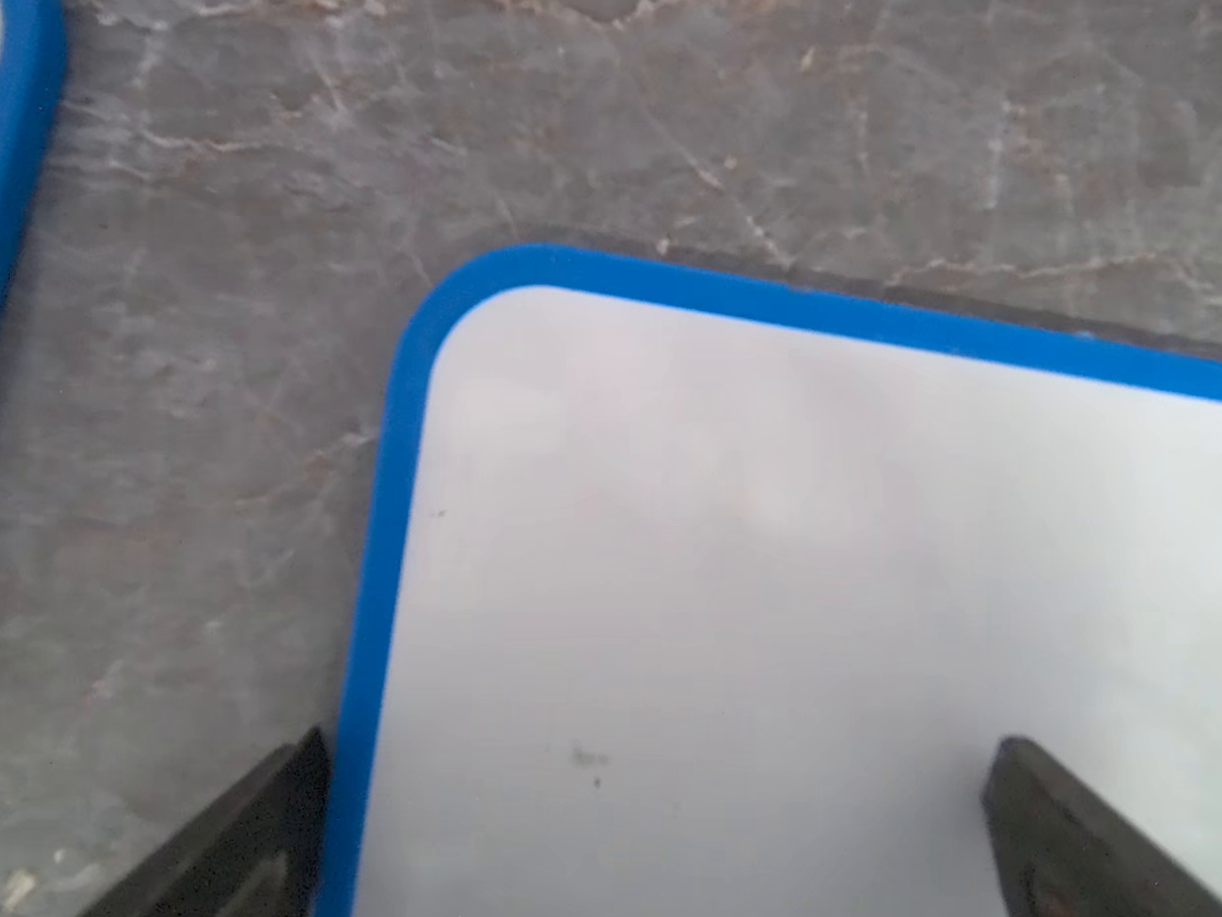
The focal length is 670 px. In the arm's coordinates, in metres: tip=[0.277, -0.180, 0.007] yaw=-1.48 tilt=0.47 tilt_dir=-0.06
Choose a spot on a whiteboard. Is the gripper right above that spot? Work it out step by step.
Whiteboard: pixel (778, 540)
Where the gripper would land: (637, 770)
Error right in the picture ~ 0.021 m
Error up in the picture ~ 0.032 m
Picture right, in the arm's axes = (cos(yaw), sin(yaw)) = (cos(-1.48), sin(-1.48)) = (0.091, -0.996)
Picture up, in the arm's axes = (-sin(yaw), cos(yaw)) = (0.996, 0.091)
Move = error right * picture right + error up * picture up = 0.021 * (0.091, -0.996) + 0.032 * (0.996, 0.091) = (0.034, -0.018) m
Target = tip + move = (0.277, -0.180) + (0.034, -0.018) = (0.311, -0.198) m
Length of the move = sqrt(0.034**2 + (-0.018)**2) = 0.038 m
Lined up (within 0.02 m)? 0.038 >= 0.02, so no
